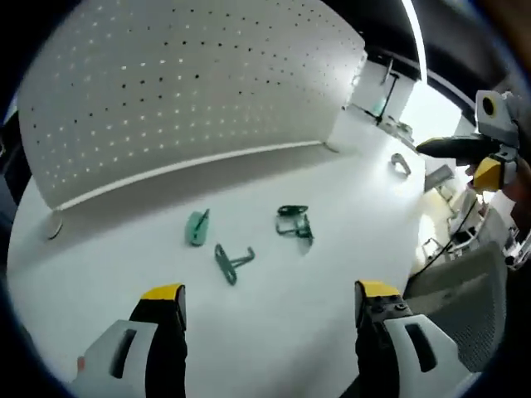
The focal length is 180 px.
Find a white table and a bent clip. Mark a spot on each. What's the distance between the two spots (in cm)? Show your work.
White table: at (332, 207), depth ≈ 28.7 cm
Bent clip: at (304, 232), depth ≈ 22.6 cm
Difference across the image ≈ 6.8 cm
Depth difference = 28.7 - 22.6 = 6.1 cm
Straight-line distance = sqrt(difference across the image^2 + depth difference^2) = sqrt(6.8^2 + 6.1^2) = 9.1 cm
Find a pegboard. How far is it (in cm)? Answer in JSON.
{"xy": [183, 92], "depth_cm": 18.9}
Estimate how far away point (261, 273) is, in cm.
17.9
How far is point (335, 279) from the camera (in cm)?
19.0
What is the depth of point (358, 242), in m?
0.24
